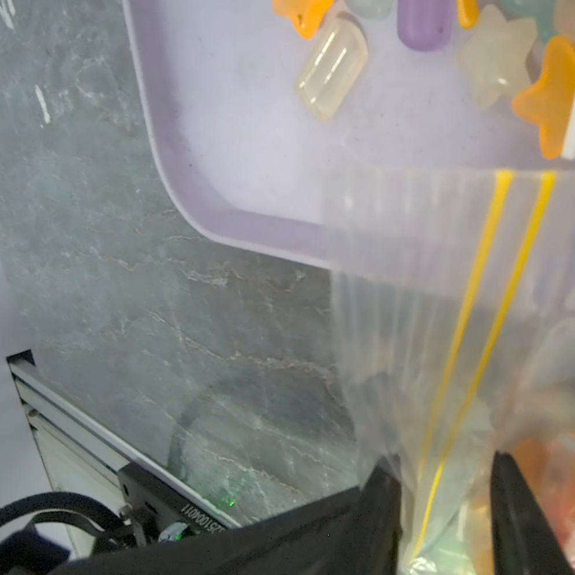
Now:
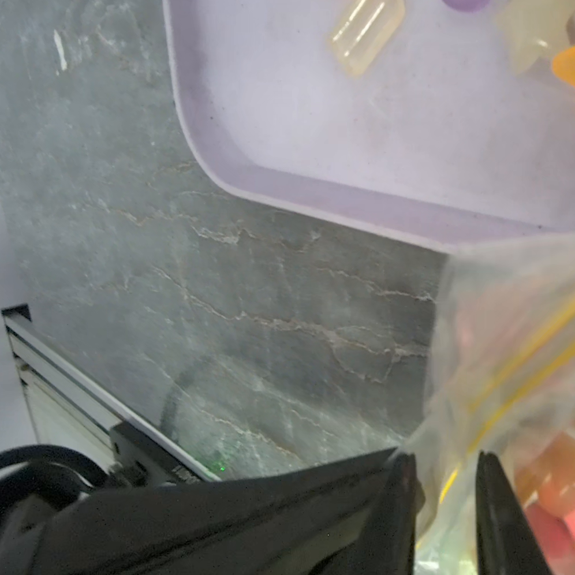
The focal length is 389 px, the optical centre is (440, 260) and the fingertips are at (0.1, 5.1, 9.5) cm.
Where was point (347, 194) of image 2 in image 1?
[325, 235]
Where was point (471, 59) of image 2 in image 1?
[436, 97]
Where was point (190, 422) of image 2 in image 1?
[195, 461]
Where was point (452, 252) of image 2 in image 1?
[432, 290]
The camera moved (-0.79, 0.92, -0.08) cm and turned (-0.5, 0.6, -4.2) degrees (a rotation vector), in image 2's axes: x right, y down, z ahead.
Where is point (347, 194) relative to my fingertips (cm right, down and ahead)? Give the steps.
Match in image 1: (325, 235)
Lens distortion: small, but non-square pixels can throw off triangulation
Depth by eye ≈ 13.8 cm
Right of the camera = (x - centre x) * depth / focal length = (347 - 440) * 13.8 / 389 = -3.3 cm
Down from the camera = (y - centre y) * depth / focal length = (194 - 260) * 13.8 / 389 = -2.3 cm
Offset = (right, down, depth) - fingertips = (-3.3, -2.3, 13.8) - (0.1, 5.1, 9.5) = (-3.4, -7.4, 4.3) cm
Is that point where the fingertips would close? no
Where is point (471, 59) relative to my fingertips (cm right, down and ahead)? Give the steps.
Match in image 1: (436, 97)
Lens distortion: small
With the camera's turn undone = (436, 97) rotated by (0.5, -0.6, 4.2) degrees = (444, 93)
Shift in y = 93 - 59 = 34 px
Pixels from centre = 93 - 260 = -167 px
Depth = (focal length * move down - pixels from centre * move ahead) / shift = (389 * 0.92 - (-167) * (-0.08)) / 34 = (357.88 - 13.36) / 34 = 344.52 / 34 = 10.1 cm
Right of the camera ≈ 0.8 cm
Down from the camera ≈ -4.9 cm
Offset = (right, down, depth) - fingertips = (0.8, -4.9, 10.1) - (0.1, 5.1, 9.5) = (0.7, -10.0, 0.6) cm
Is that point where the fingertips would close? no
